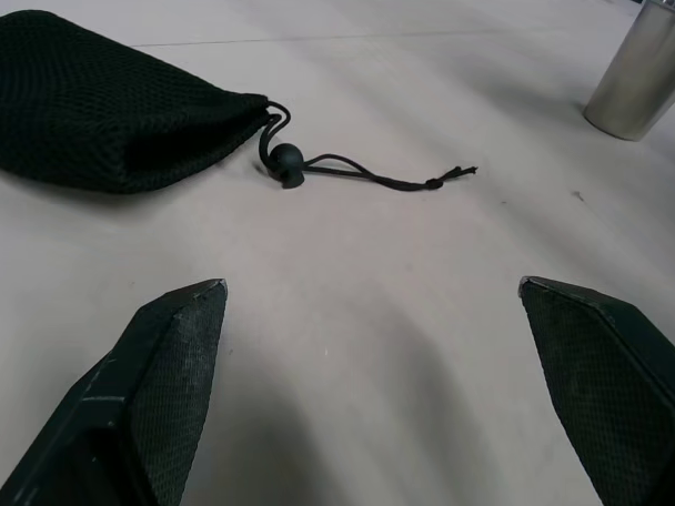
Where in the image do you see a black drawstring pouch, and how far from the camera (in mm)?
(99, 102), 175 mm
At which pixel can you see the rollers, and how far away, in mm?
Can't see any rollers.
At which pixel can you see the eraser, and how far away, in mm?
No eraser in view.
